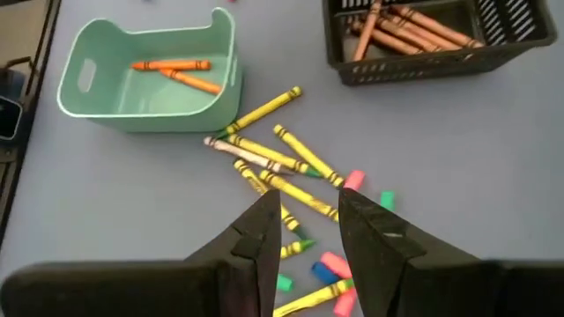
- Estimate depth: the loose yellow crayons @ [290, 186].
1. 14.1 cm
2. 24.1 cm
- 2
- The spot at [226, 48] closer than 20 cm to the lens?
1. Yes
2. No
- 2
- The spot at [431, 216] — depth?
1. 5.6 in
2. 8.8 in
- 2
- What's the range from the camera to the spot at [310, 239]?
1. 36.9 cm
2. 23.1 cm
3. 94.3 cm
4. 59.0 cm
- 2
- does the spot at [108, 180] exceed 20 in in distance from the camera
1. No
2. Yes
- 1
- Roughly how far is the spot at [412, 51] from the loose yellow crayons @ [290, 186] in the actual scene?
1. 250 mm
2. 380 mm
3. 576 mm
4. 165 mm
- 4
